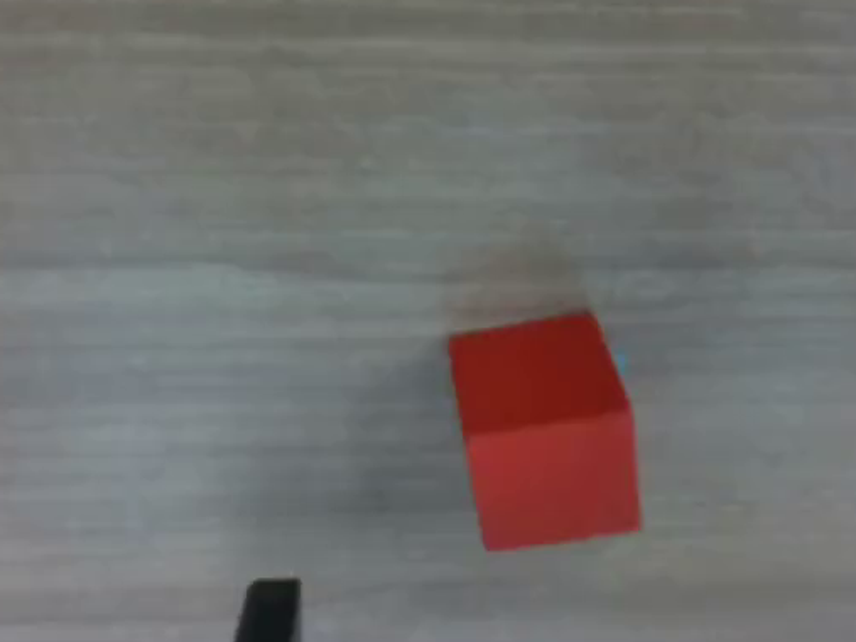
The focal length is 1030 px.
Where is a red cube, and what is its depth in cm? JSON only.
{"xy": [541, 394], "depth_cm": 15.9}
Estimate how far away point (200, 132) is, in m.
0.154
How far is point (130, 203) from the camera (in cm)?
15.9
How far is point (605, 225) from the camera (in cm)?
16.6
